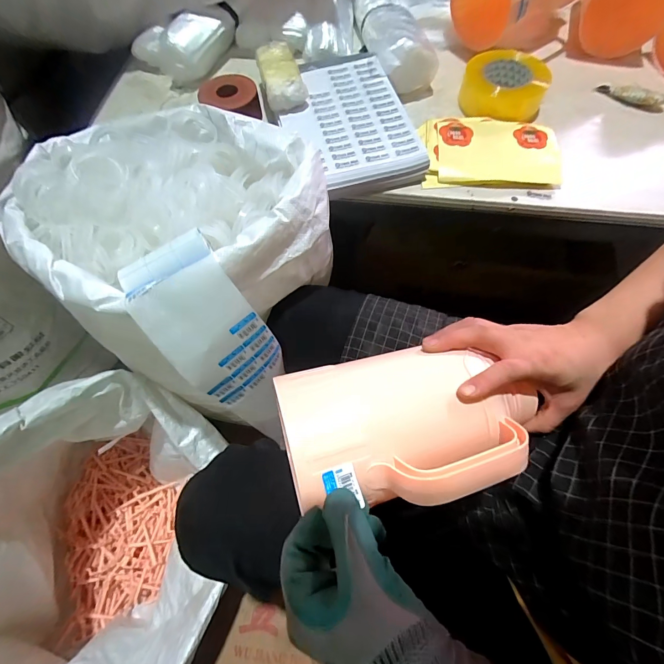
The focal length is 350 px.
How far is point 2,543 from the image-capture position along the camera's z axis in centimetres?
58.3

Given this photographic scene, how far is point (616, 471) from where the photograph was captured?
24.5 cm

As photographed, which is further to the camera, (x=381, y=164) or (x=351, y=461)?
(x=381, y=164)

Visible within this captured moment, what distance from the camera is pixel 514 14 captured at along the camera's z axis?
0.597 meters

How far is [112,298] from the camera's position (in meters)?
0.390

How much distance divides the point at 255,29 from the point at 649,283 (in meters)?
0.784

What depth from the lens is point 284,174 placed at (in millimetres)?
474

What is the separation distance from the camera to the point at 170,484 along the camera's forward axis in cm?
88.9

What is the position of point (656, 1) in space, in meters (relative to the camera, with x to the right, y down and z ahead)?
(0.576, -0.588, 0.617)

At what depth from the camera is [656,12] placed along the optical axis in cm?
62.9

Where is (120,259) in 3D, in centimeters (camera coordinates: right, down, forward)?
(-27.7, -9.5, 45.4)

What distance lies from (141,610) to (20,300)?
71.7cm

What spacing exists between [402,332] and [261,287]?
0.636 feet

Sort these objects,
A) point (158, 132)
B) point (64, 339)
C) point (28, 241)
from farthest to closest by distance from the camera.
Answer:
point (64, 339) → point (158, 132) → point (28, 241)

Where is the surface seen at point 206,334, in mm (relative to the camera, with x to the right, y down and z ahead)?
(-140, 2, 387)

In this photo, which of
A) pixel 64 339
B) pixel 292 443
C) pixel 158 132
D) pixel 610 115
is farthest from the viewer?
pixel 64 339

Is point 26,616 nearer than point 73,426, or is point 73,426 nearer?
point 73,426

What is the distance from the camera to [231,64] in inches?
28.25

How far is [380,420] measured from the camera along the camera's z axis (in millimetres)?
288

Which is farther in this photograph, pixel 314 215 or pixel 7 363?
pixel 7 363

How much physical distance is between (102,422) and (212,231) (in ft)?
1.505

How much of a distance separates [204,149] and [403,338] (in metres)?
0.398

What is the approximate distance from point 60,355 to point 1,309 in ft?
0.540
